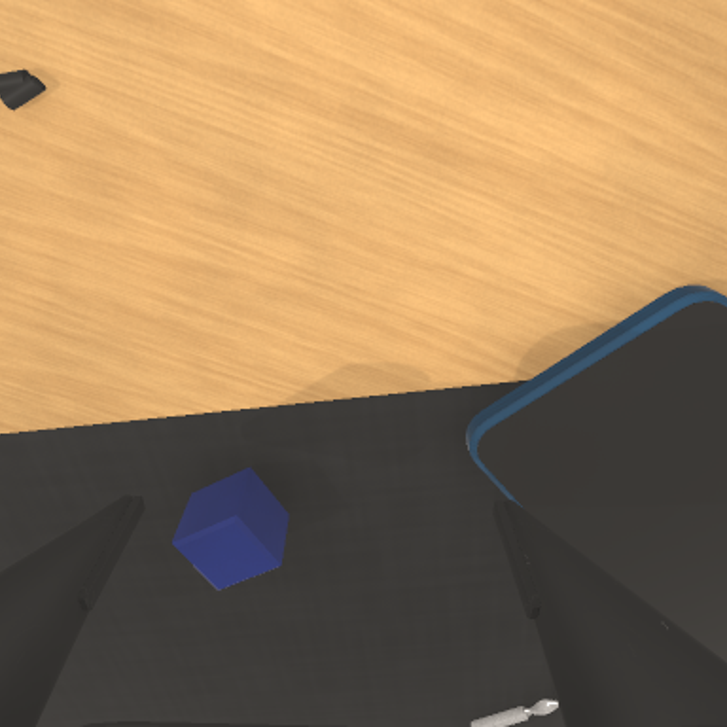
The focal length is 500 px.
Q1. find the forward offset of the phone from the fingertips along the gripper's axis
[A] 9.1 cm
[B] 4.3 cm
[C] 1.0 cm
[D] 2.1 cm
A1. [D]

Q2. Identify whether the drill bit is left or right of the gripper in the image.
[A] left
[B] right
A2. [B]

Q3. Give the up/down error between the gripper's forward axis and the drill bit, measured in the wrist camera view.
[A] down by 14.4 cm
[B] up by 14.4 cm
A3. [A]

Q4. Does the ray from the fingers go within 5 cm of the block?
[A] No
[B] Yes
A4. [B]

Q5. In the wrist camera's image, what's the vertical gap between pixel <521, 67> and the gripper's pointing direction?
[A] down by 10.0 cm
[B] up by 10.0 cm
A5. [B]

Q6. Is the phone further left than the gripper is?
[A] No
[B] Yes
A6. [A]

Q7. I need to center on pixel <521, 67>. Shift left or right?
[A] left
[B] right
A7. [B]

